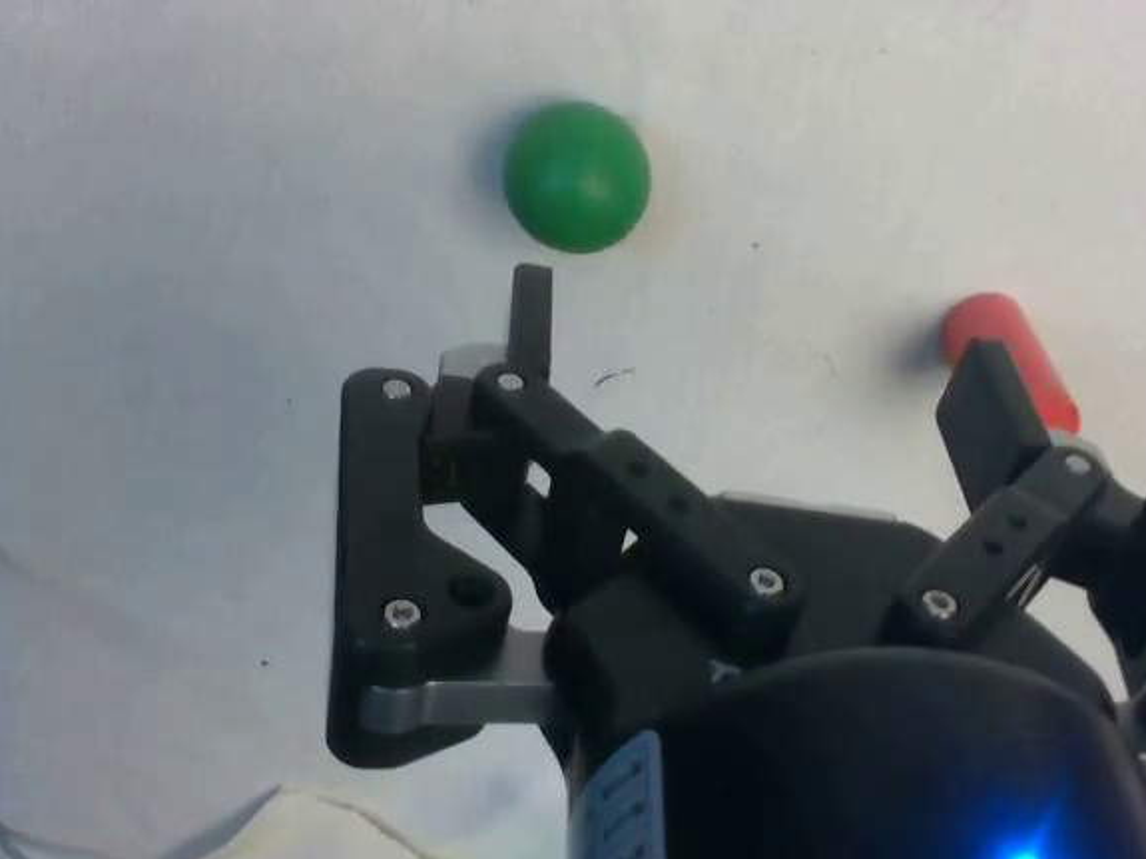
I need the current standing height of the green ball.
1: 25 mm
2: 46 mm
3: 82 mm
2: 46 mm
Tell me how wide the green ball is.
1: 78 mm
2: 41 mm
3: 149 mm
2: 41 mm
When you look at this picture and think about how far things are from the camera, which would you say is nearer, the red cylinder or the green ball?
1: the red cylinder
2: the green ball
2: the green ball
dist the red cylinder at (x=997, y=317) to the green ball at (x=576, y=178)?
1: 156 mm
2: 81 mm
1: 156 mm
